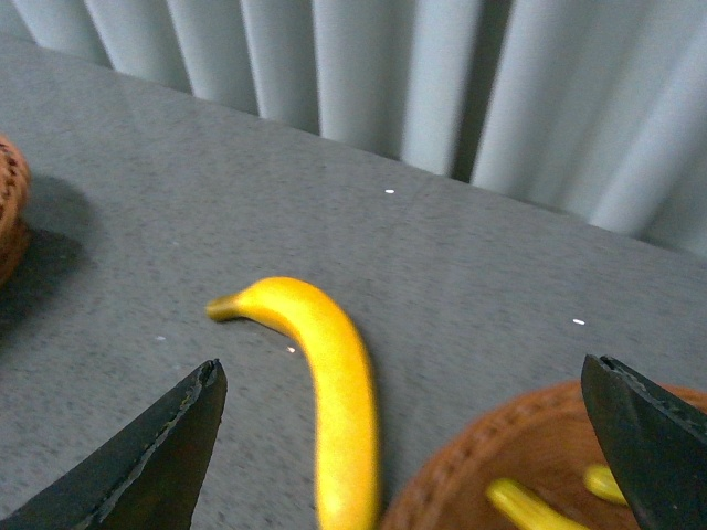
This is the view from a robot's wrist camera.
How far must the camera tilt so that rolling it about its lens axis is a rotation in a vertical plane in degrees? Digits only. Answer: 48
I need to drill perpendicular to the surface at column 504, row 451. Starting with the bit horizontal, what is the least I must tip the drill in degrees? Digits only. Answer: 15
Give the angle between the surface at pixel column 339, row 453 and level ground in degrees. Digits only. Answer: 8
